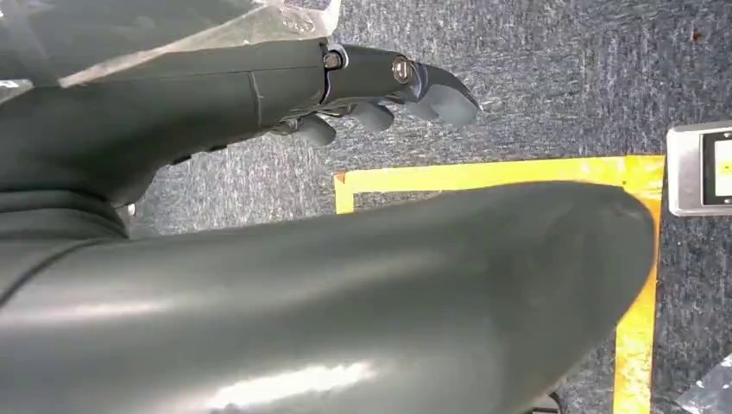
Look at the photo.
Operator: Estimate the distance from the camera to pixel (611, 42). (in millimeters) A rough figure will do.
Robot: around 485 mm
Operator: Estimate the distance from the camera to pixel (277, 203). (in millimeters) A rough figure will do.
Robot: around 836 mm
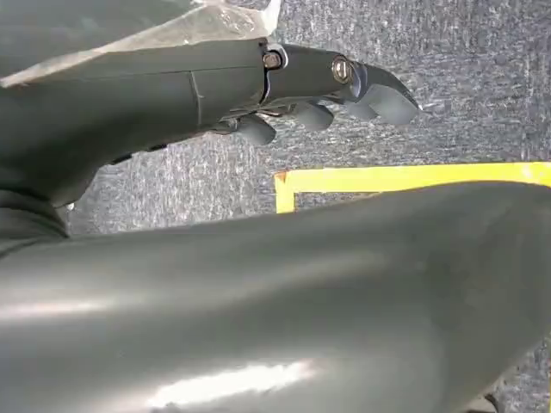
Operator: Estimate the distance from the camera to pixel (458, 128). (in millimeters) A rough figure will do.
Robot: around 531 mm
Operator: Estimate the distance from the camera to pixel (386, 179). (in millimeters) A rough figure will do.
Robot: around 607 mm
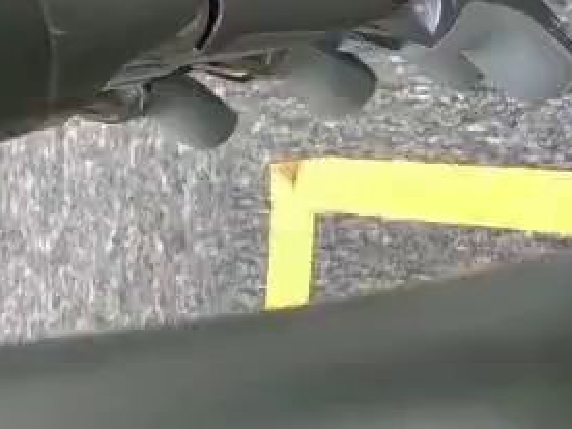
Operator: Estimate the distance from the camera to pixel (274, 282). (in millimeters) A rough figure will do.
Robot: around 744 mm
Operator: Estimate the distance from the camera to pixel (146, 204). (in millimeters) A rough figure will do.
Robot: around 825 mm
